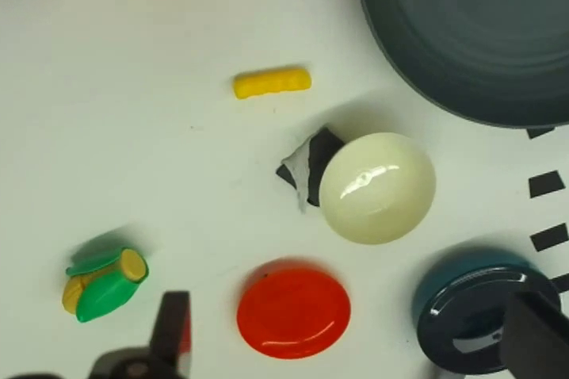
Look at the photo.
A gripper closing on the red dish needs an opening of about 0.10 m.
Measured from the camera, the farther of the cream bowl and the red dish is the red dish.
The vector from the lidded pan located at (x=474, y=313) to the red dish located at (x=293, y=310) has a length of 0.15 m.
